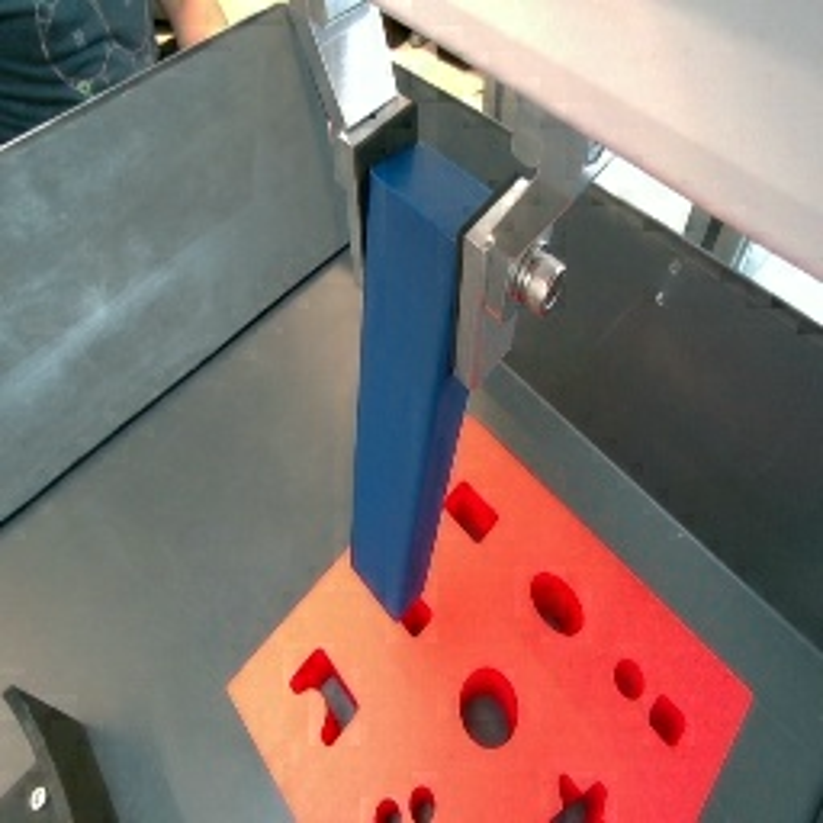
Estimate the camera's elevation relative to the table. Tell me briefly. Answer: It's 37.5 centimetres up.
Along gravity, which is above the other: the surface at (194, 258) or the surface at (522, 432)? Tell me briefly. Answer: It's the surface at (194, 258).
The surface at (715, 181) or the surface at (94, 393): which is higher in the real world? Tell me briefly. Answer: It's the surface at (715, 181).
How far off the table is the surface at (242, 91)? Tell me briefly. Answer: Its height is 11.4 centimetres.
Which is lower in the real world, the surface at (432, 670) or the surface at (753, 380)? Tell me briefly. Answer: The surface at (432, 670) is lower.
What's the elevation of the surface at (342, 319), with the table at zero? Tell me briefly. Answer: Its height is 0.0 centimetres.
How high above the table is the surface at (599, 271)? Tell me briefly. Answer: Its height is 10.4 centimetres.
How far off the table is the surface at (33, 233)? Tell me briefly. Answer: It's 10.9 centimetres up.
